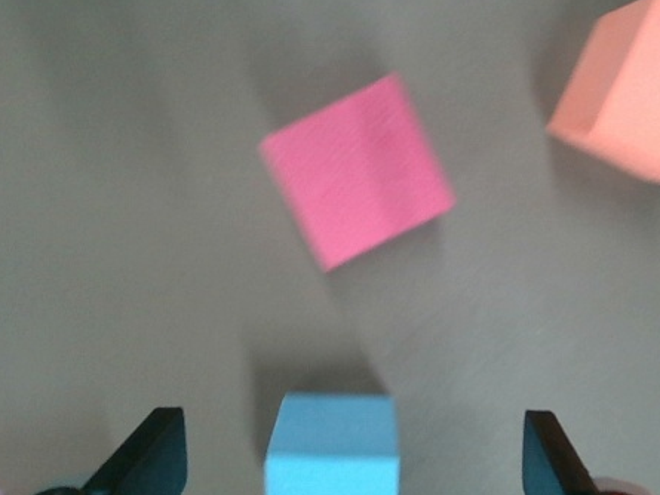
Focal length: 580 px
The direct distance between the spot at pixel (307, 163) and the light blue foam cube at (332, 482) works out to 14.1 cm.
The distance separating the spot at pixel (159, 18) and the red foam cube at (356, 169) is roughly 13.2 cm.
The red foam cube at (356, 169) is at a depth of 23.1 cm.
